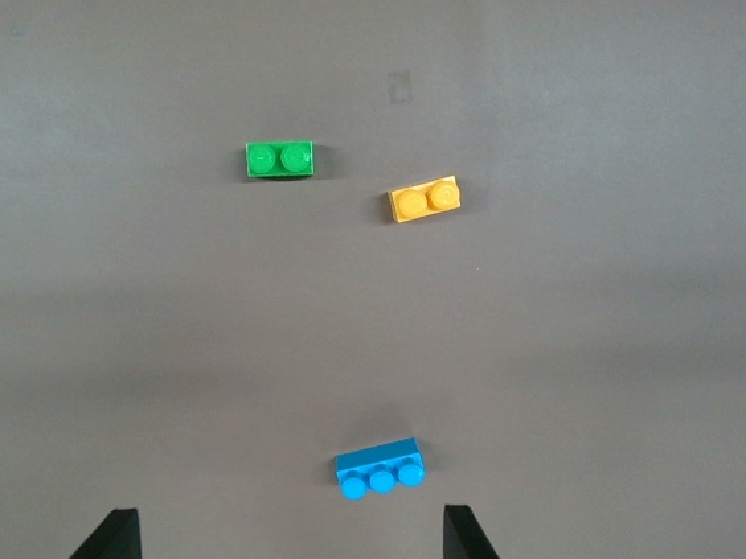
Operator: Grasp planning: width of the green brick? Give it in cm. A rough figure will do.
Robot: 3cm.
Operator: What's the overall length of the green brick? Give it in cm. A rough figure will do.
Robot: 6cm.
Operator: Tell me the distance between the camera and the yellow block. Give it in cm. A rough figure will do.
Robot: 48cm.
